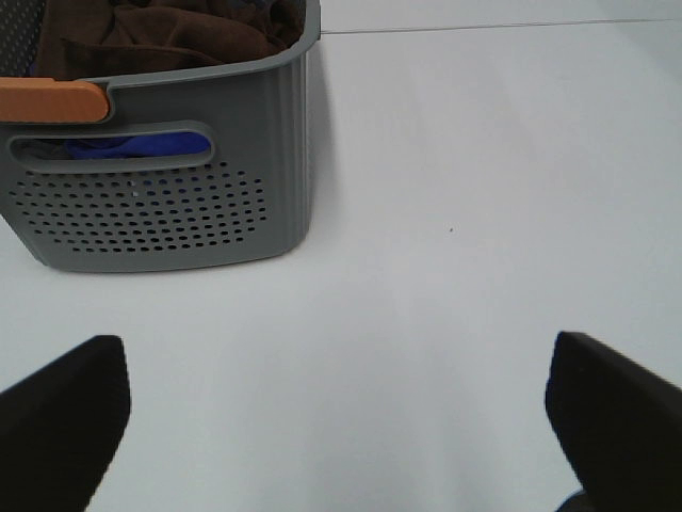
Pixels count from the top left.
If the orange handle were pushed to the right in the image, would it end up nearer the photo's centre? -> yes
Gust hitting the grey perforated basket near x=161, y=202 on its outward-facing side: would it move left or right in the photo? -> right
To bring the orange handle and the gripper together by moving only the orange handle, which way should it go in the camera view: left or right? -> right
Compared with the right side of the image, does the left side show less or more of the dark reddish-brown towel near x=181, y=32? -> more
